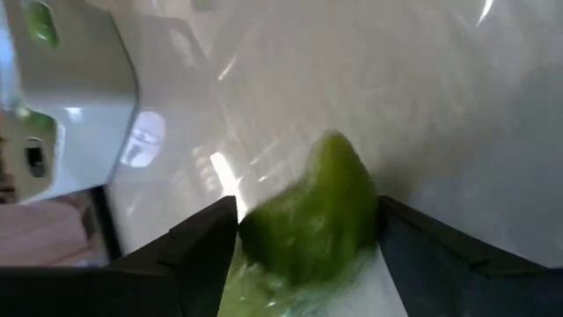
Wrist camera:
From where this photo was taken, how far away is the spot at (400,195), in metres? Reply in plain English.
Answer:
From the viewpoint of this photo, the spot at (400,195) is 0.105 meters away.
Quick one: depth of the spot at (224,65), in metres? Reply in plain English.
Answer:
From where the picture was taken, the spot at (224,65) is about 0.171 meters away.
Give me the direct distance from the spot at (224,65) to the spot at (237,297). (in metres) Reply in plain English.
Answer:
Between the spot at (224,65) and the spot at (237,297), the distance is 0.127 meters.
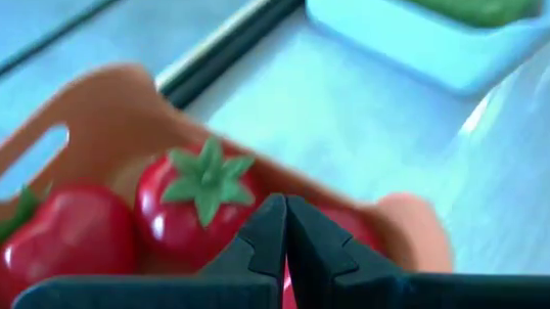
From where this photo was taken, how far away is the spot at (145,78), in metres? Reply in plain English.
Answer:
From the viewpoint of this photo, the spot at (145,78) is 0.181 meters away.
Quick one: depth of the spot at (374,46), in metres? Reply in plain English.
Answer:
From where the picture was taken, the spot at (374,46) is about 0.290 meters away.
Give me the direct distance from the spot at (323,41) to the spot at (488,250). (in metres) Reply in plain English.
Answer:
Between the spot at (323,41) and the spot at (488,250), the distance is 0.205 meters.
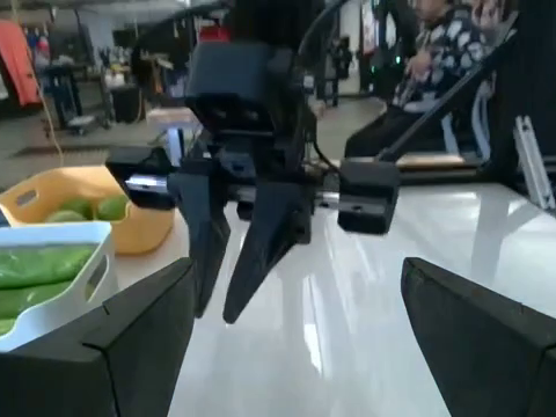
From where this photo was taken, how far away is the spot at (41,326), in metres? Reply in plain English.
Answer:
From the viewpoint of this photo, the spot at (41,326) is 0.251 meters away.
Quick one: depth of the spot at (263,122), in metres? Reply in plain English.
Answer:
From where the picture was taken, the spot at (263,122) is about 0.204 meters away.
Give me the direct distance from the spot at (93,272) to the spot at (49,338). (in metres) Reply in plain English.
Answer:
Between the spot at (93,272) and the spot at (49,338), the distance is 0.283 meters.
